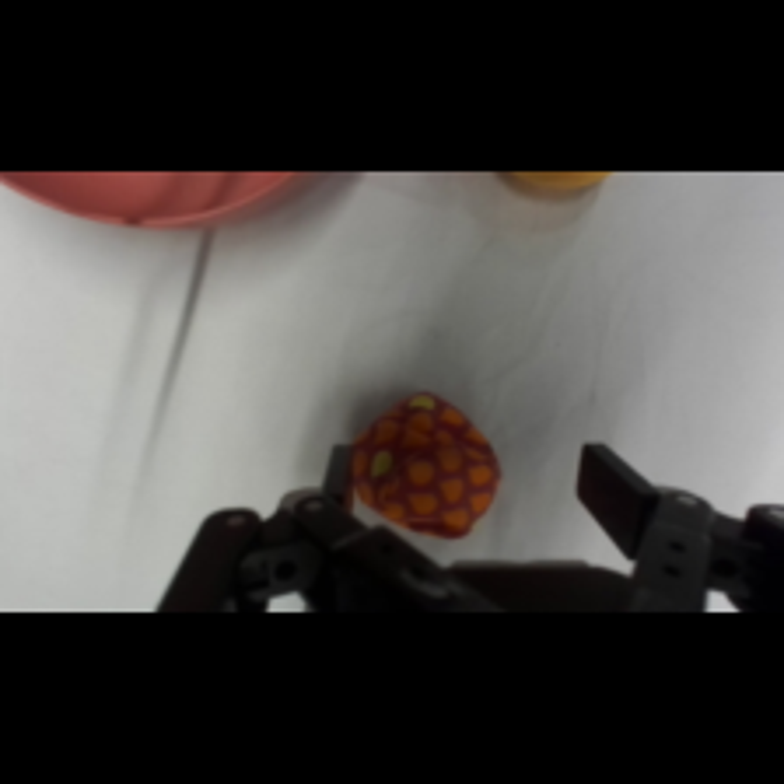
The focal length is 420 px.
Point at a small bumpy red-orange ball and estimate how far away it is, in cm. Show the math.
Pixel: (428, 463)
Edges: (376, 421), (475, 520)
Apparent size = √((475 − 376)² + (520 − 421)²) = 140 px
True size ≈ 6.0 cm
Distance from the camera = focal length × true size ÷ apparent size = 420 × 6.0 ÷ 140 = 18.0 cm
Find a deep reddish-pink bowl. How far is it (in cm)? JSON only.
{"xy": [148, 194], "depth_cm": 19.2}
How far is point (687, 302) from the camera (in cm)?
22.5
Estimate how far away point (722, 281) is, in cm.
22.5
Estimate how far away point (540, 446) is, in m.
0.230
